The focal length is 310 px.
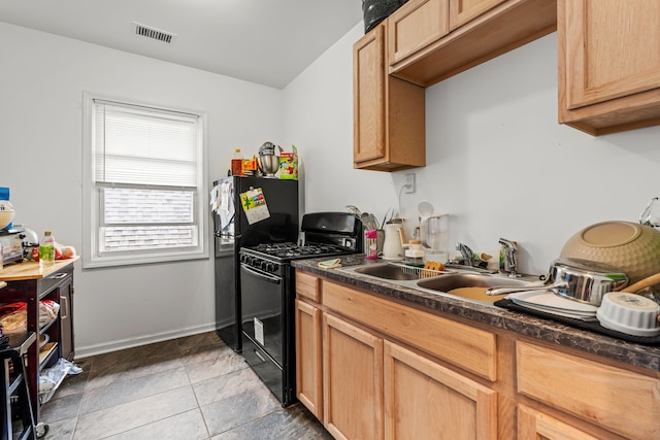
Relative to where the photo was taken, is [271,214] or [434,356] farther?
[271,214]

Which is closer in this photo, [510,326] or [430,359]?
[510,326]

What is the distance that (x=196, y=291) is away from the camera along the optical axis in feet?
9.96

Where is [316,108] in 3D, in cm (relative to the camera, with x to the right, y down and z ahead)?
(-13, -102, 286)

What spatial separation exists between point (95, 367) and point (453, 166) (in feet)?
9.65

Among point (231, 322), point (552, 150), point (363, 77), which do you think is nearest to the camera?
point (552, 150)

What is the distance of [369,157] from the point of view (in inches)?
69.4

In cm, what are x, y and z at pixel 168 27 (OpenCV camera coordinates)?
(-122, -146, 235)

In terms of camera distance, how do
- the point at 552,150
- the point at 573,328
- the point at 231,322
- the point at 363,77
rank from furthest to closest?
the point at 231,322, the point at 363,77, the point at 552,150, the point at 573,328

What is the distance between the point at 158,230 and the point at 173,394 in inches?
58.2

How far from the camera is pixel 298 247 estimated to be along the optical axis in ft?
7.61

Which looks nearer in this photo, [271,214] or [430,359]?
[430,359]

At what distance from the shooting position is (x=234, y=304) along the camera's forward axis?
260cm

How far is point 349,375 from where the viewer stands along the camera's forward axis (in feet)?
4.63

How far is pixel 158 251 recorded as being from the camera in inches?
114

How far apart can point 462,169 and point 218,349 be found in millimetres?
2419

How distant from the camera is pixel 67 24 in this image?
90.4 inches

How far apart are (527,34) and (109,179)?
3.08 metres

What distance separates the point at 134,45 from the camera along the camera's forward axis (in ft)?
8.50

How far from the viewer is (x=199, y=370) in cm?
235

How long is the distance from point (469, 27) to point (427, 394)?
1.40 metres

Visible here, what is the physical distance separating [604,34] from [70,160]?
3284 mm

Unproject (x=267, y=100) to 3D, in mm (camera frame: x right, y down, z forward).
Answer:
(-680, -1304, 3395)
